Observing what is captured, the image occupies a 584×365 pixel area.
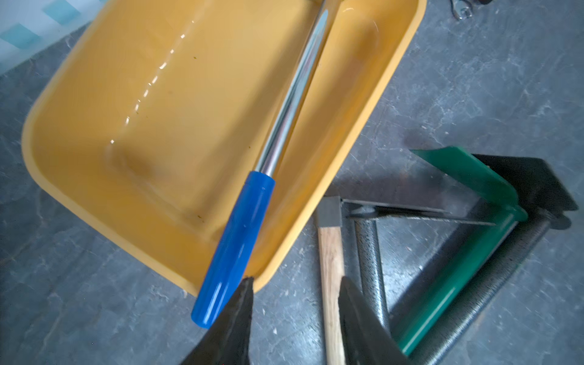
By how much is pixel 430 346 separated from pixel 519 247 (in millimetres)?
139

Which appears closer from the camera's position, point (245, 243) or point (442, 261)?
point (245, 243)

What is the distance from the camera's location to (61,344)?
0.749 feet

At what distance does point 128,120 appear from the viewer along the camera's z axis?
0.781ft

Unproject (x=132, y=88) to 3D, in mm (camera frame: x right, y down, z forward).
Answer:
(-182, -94, 230)

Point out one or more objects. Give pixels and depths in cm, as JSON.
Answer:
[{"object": "small hoe", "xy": [240, 240], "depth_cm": 15.6}, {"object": "yellow storage box", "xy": [189, 110], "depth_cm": 24.8}]

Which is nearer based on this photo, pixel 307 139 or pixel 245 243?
pixel 245 243

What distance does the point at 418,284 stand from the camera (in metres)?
0.243

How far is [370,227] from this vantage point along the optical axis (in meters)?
0.207

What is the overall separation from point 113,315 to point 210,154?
0.668ft

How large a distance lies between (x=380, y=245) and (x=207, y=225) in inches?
8.13

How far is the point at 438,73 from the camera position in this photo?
0.266 m

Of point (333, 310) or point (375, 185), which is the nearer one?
point (333, 310)

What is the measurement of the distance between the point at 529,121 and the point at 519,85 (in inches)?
1.80

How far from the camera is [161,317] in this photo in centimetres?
23.3

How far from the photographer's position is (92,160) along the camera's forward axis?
21.7 cm

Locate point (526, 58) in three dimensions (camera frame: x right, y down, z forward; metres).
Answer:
(0.310, -0.150, 0.271)

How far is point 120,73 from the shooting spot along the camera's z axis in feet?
0.701
